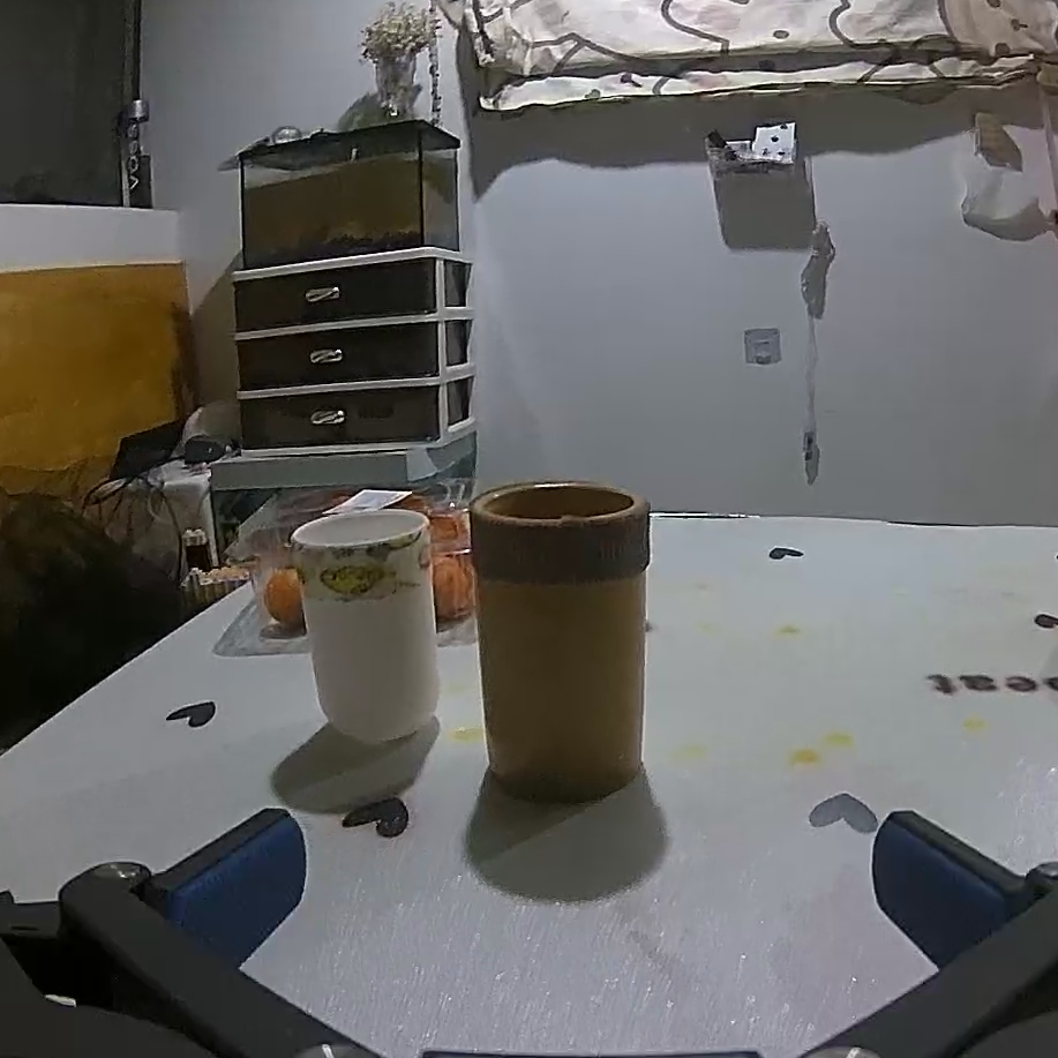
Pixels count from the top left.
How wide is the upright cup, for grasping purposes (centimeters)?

about 6.8 cm

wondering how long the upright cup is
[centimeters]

about 13.7 cm

